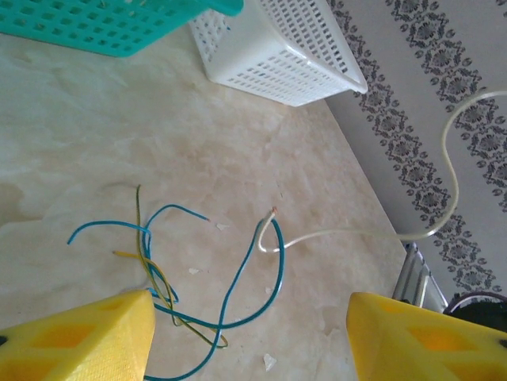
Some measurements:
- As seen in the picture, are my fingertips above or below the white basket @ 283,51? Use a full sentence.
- The fingertips appear below the white basket @ 283,51 in the picture.
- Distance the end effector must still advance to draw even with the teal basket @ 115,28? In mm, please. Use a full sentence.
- The teal basket @ 115,28 lies ahead of the gripper tips, along the gripper axis, by 174 mm.
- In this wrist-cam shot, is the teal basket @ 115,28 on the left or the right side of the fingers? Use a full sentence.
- In this image, the teal basket @ 115,28 sits on the gripper's left.
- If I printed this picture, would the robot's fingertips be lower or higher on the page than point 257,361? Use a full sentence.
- The robot's fingertips are higher in the picture.
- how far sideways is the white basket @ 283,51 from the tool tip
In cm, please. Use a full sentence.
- The lateral move that lines the hand up with the white basket @ 283,51 is 3.0 cm to the right.
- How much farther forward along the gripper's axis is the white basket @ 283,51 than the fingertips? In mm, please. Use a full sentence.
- The remaining forward travel before the fingers are even with the white basket @ 283,51 is 241 mm.
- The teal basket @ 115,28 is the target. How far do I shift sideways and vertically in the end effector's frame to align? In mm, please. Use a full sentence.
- To line the gripper up with the teal basket @ 115,28 in its own frame, it should move 95 mm to the left and 81 mm up.
